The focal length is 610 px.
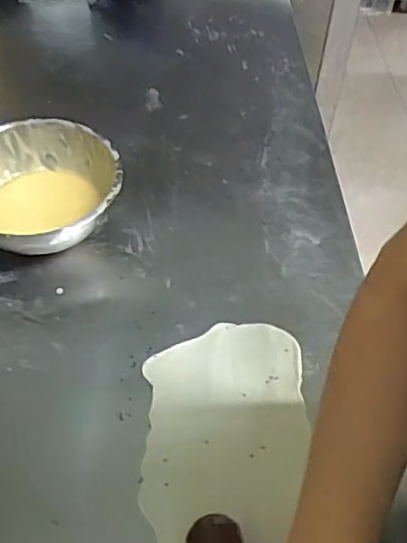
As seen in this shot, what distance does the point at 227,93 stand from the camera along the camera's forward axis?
0.81 m

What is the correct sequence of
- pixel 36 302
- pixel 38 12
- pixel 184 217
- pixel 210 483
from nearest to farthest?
pixel 210 483 → pixel 36 302 → pixel 184 217 → pixel 38 12

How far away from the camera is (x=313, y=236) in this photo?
25.76 inches

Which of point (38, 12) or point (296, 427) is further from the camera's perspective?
point (38, 12)

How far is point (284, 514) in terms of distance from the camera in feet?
1.51

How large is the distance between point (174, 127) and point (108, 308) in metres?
0.28

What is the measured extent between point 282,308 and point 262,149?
0.24 meters

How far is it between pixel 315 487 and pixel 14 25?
2.720 feet

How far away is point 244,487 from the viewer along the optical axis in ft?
1.57

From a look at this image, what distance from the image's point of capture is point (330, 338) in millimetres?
576

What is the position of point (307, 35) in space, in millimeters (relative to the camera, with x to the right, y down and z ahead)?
(193, -440, 1128)

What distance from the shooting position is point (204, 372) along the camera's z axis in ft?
1.79

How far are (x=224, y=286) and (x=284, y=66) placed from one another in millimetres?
414

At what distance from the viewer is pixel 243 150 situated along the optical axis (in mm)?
751

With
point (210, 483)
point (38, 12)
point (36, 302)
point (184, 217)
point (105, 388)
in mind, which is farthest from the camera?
point (38, 12)

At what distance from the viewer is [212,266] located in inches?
24.39

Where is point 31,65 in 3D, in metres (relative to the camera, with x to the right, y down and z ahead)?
(-0.241, -0.291, 0.873)

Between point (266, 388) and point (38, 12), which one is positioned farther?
point (38, 12)

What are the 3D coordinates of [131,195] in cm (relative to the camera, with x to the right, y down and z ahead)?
(-7.9, -8.4, 67.2)

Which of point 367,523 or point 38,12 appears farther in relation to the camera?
point 38,12

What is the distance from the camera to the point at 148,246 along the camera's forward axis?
25.13 inches

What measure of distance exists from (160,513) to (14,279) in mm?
277

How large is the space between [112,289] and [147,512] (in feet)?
0.73
